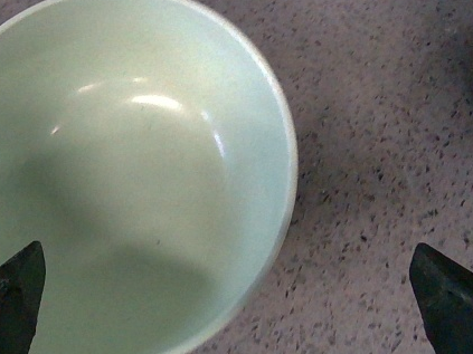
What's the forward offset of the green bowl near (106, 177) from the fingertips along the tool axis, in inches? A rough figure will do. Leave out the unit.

4

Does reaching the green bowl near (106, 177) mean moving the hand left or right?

left

